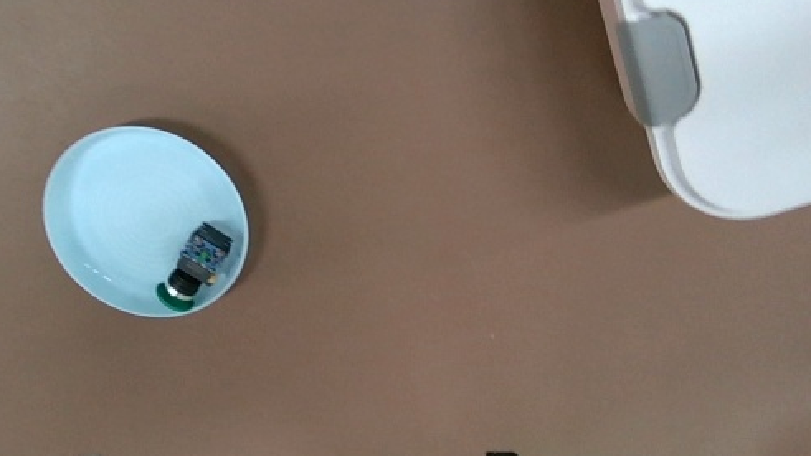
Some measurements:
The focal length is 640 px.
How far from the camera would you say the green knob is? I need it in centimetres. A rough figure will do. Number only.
57
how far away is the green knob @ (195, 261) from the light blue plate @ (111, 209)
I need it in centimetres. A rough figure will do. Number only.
10
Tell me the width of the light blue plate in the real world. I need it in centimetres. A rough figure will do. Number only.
19
